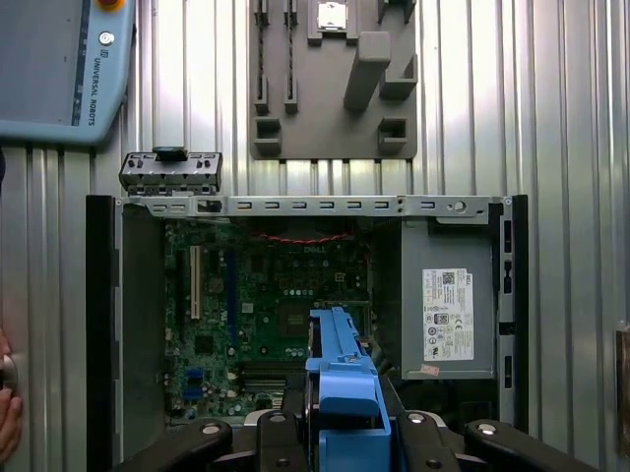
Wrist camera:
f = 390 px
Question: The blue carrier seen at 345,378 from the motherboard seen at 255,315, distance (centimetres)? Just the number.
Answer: 35.9

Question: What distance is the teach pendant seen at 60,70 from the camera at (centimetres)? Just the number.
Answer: 45.5

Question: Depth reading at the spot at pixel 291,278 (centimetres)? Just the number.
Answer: 46.8

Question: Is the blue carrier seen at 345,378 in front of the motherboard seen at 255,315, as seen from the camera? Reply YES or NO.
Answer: YES

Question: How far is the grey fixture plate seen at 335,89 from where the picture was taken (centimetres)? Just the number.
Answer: 48.2

